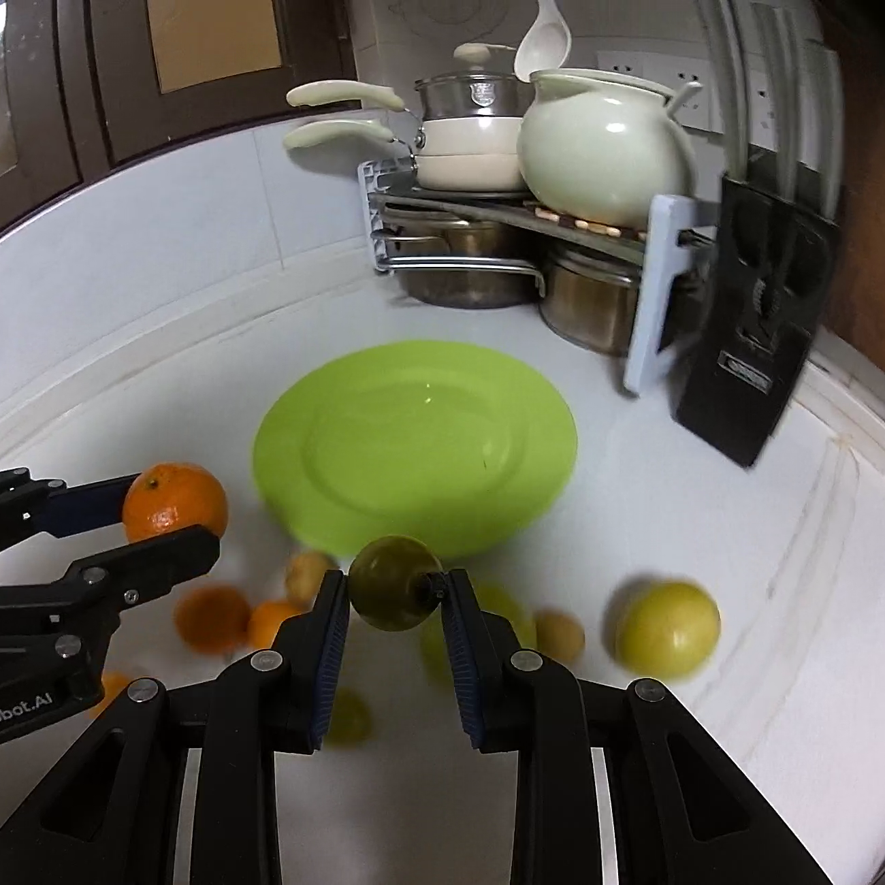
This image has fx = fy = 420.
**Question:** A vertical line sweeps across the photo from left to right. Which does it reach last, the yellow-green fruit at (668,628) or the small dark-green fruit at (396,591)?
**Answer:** The yellow-green fruit.

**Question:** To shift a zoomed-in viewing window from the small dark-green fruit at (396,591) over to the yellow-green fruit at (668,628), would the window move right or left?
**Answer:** Right.

